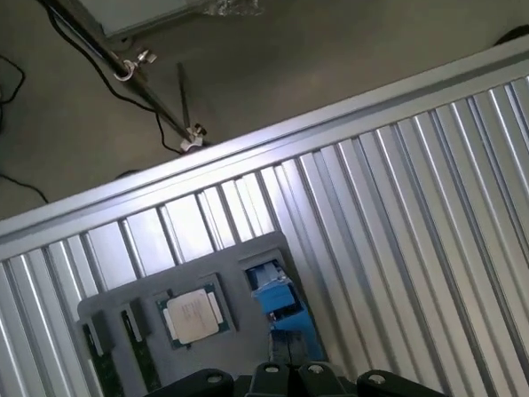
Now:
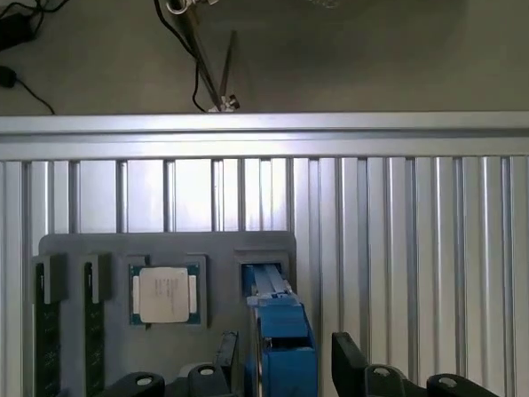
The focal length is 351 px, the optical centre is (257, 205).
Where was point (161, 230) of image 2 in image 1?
[173, 265]
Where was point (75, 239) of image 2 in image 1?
[106, 296]
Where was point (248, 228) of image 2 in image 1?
[243, 239]
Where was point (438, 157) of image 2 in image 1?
[377, 129]
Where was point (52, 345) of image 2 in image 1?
[116, 388]
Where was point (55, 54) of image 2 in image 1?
[24, 139]
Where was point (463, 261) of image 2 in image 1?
[427, 206]
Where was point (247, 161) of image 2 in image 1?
[223, 185]
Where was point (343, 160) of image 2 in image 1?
[301, 158]
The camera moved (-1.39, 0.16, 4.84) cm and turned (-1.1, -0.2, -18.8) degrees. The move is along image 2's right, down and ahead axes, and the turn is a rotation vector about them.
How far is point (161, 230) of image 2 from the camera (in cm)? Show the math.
Same point in image 1: (173, 265)
Lens distortion: small
With the camera's turn undone = (173, 265) rotated by (1.1, 0.2, 18.8) degrees = (161, 228)
Shift in y = 228 − 230 = -2 px, too small to triangulate
Estimated depth ≈ 28.4 cm
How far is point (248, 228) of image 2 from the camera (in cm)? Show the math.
Same point in image 1: (243, 239)
Lens distortion: small
With the camera's turn undone = (243, 239) rotated by (1.1, 0.2, 18.8) degrees = (235, 226)
Shift in x = 235 − 248 = -13 px
Pixels from centre = 235 − 257 = -22 px
Depth = (focal length × move right − pixels from centre × move ahead) ÷ shift = (351 × (-1.39) − (-22) × 4.84) ÷ (-13) = (-487.89 − (-106.48)) ÷ (-13) = -381.41 ÷ (-13) = 29.3 cm
